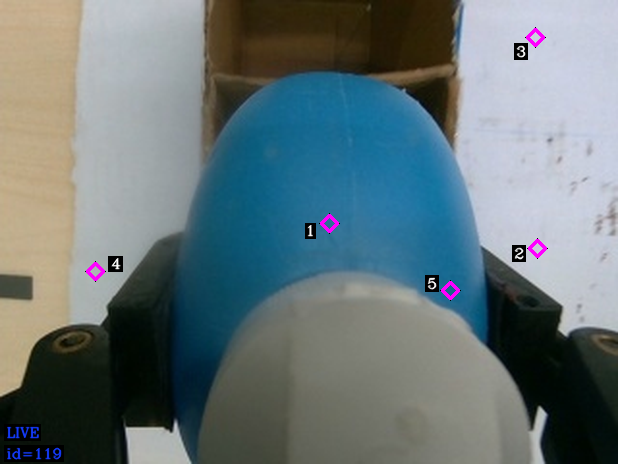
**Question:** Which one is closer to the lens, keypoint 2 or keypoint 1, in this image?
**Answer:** keypoint 1

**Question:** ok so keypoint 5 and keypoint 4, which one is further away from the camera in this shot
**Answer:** keypoint 4

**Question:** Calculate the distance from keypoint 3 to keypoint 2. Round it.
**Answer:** about 6 in

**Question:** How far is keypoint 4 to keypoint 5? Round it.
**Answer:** about 13 in

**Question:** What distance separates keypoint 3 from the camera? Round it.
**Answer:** about 13 in

